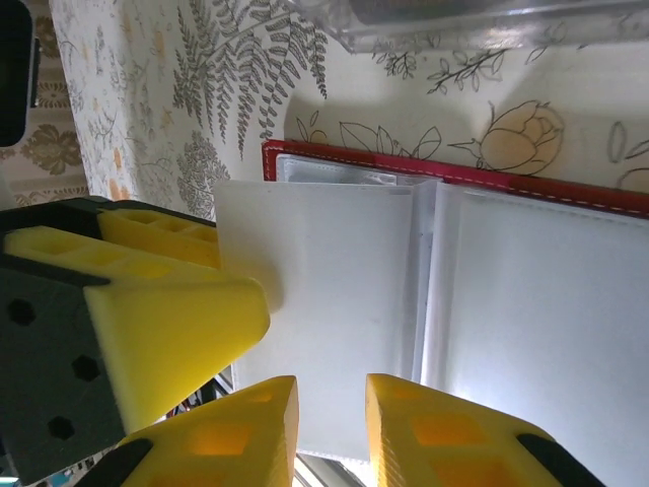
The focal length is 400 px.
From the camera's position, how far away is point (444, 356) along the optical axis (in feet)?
0.378

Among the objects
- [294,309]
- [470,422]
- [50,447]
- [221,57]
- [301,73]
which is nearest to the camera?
[470,422]

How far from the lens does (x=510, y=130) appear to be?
9.2cm

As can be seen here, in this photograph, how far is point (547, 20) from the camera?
8.1cm

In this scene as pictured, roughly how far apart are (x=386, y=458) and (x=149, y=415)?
54 mm

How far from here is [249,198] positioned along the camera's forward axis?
110mm

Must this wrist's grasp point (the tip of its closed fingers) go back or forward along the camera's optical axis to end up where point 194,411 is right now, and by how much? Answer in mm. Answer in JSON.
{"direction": "back", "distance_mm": 20}

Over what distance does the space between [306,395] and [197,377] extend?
0.151 feet

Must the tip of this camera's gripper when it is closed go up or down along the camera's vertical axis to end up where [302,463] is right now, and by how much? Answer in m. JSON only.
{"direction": "down", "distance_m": 0.087}

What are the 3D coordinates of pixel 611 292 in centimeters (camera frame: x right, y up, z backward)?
(5.9, -1.0, -8.1)

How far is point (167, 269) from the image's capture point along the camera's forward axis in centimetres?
9.6

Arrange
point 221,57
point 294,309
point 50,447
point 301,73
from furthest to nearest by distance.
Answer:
point 221,57
point 301,73
point 294,309
point 50,447

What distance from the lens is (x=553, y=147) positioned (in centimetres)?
8.6

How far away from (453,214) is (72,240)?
9.8 cm

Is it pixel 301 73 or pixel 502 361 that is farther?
pixel 301 73

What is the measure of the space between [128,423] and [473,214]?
3.71 inches

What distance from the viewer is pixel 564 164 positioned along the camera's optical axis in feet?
0.278

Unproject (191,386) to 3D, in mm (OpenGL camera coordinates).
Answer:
(-32, -33, -92)

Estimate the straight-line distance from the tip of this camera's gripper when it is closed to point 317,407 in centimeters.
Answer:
4.0

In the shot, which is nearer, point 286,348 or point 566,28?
point 566,28

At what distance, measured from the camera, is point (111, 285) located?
0.081 metres

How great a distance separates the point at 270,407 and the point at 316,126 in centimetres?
10.1

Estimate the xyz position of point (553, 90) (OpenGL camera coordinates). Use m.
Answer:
(0.048, 0.032, -0.083)

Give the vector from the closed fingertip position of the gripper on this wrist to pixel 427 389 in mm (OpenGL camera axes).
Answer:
(19, 6, 13)

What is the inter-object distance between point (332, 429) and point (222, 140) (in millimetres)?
144

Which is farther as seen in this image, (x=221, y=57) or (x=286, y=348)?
(x=221, y=57)

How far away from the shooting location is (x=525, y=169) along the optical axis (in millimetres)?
91
